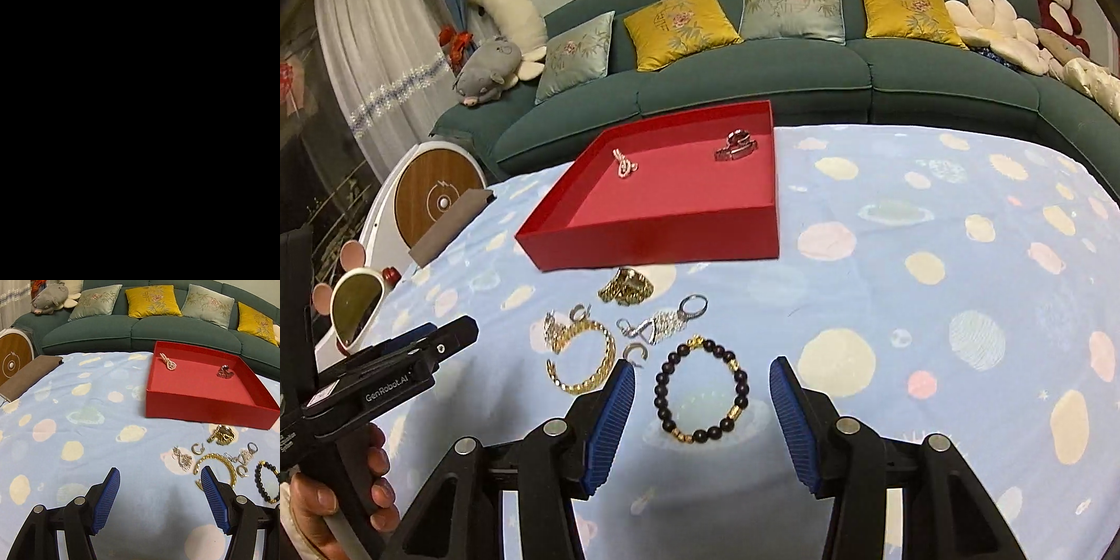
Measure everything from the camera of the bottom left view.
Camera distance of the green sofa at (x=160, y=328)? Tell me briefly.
Roughly 31.8 inches.
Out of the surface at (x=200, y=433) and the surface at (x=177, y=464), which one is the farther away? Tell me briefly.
The surface at (x=200, y=433), I'd say.
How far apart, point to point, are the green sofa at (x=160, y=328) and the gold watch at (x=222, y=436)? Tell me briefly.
Roughly 33.2 inches in a straight line.
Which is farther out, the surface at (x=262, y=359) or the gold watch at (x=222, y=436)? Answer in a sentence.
I'd go with the surface at (x=262, y=359).
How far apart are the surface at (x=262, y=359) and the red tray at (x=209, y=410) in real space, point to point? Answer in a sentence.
My estimate is 38.0 inches.
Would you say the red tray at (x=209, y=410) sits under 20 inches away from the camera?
yes
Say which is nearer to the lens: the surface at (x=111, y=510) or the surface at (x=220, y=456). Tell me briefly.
Looks like the surface at (x=111, y=510).
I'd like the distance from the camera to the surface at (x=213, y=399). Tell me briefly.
Depth: 7.6 inches.
